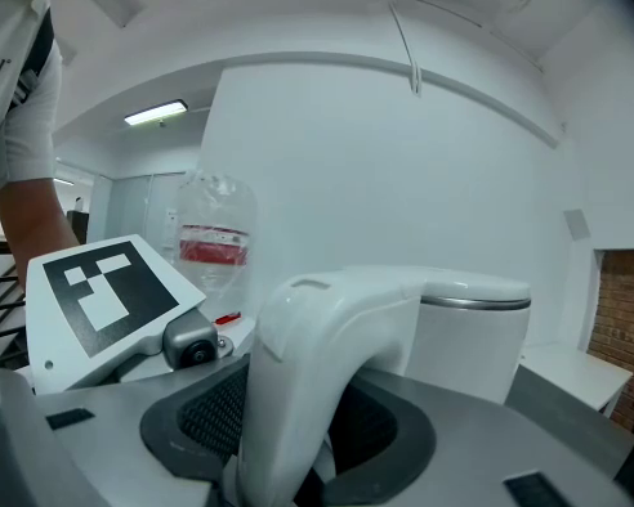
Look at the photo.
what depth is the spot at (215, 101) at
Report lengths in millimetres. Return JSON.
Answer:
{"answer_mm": 770}
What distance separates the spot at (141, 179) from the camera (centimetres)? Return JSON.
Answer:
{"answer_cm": 270.4}
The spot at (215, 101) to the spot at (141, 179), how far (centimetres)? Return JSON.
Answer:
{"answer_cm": 347.9}
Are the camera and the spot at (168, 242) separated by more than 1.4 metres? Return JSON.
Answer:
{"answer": true}
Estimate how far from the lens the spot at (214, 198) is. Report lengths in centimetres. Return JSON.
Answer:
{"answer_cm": 47.0}
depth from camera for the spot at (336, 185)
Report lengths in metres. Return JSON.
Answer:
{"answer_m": 0.775}
